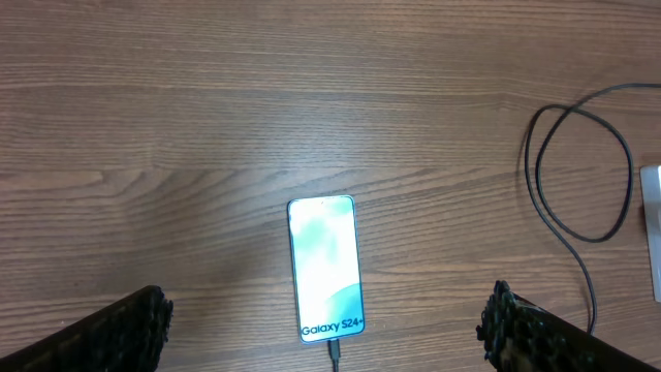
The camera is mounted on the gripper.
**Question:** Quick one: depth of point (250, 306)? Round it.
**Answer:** 14 in

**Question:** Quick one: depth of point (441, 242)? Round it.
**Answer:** 17 in

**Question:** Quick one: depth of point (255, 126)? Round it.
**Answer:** 15 in

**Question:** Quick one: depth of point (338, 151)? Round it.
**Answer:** 16 in

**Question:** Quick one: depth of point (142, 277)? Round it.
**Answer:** 13 in

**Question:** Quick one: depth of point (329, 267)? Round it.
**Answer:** 15 in

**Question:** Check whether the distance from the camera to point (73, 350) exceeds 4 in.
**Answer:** No

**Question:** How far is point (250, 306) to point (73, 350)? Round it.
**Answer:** 12 in

